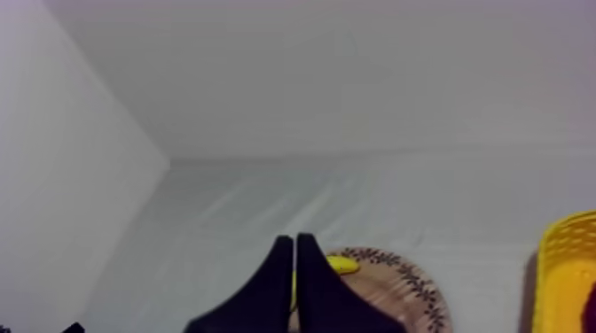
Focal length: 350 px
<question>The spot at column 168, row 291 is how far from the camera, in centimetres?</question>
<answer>64.7 centimetres</answer>
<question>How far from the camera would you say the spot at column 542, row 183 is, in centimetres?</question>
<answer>46.8 centimetres</answer>
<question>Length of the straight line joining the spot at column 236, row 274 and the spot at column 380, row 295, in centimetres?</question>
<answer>27.8 centimetres</answer>
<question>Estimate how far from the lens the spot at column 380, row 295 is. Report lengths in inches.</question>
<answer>18.4 inches</answer>
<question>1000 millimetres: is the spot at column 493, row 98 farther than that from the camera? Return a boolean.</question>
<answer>False</answer>
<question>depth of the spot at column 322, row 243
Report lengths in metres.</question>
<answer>0.582 metres</answer>
